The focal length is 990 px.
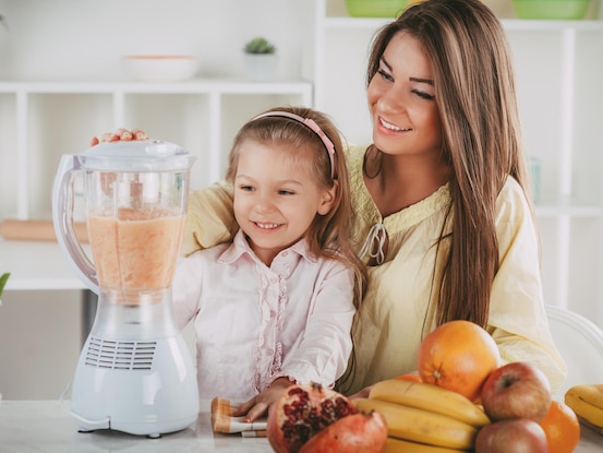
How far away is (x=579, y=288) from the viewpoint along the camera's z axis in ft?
10.4

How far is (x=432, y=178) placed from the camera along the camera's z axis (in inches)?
68.7

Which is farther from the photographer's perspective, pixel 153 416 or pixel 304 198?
pixel 304 198

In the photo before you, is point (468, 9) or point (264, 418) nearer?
point (264, 418)

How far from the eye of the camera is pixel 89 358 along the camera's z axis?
119 centimetres

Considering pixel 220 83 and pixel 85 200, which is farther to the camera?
pixel 220 83

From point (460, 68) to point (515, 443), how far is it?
2.43 feet

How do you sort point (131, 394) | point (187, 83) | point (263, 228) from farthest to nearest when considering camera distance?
point (187, 83)
point (263, 228)
point (131, 394)

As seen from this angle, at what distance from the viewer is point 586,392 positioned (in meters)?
1.28

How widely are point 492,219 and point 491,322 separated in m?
0.16

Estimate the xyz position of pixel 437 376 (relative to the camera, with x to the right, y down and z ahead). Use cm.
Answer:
(15, 16, 108)

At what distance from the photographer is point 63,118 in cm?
305

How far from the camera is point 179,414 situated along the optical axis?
1181mm

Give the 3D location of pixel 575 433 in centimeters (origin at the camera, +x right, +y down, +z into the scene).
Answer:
(31, 23, 111)

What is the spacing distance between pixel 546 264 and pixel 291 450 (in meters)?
2.34

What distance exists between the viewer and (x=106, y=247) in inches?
46.8

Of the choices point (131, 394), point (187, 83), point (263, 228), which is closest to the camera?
point (131, 394)

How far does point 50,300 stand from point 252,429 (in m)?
2.10

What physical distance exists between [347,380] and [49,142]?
1712mm

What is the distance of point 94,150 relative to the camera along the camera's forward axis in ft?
3.87

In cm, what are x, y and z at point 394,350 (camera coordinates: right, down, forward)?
(15, 21, 166)

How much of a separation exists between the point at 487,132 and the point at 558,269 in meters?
1.67

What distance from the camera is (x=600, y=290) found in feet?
9.64
